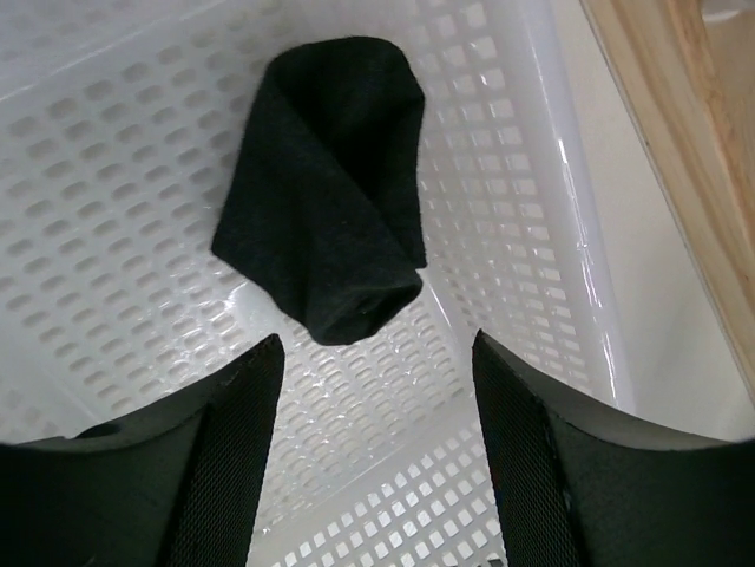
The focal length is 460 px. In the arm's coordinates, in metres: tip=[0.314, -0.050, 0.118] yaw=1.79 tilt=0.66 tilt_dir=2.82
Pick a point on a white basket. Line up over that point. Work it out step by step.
White basket: pixel (126, 95)
Spot straight below the gripper: (319, 278)
Offset right in the picture ~ -0.069 m
Offset up in the picture ~ 0.078 m
Picture right, in the arm's axes = (cos(yaw), sin(yaw)) = (cos(1.79), sin(1.79)) = (-0.217, 0.976)
Picture up, in the arm's axes = (-sin(yaw), cos(yaw)) = (-0.976, -0.217)
Move = offset right * picture right + offset up * picture up = -0.069 * (-0.217, 0.976) + 0.078 * (-0.976, -0.217) = (-0.061, -0.084) m
Goal = tip + move = (0.314, -0.050) + (-0.061, -0.084) = (0.253, -0.134) m
Length of the move = sqrt((-0.061)**2 + (-0.084)**2) = 0.104 m
Already lined up (within 0.02 m)? 0.104 >= 0.02, so no
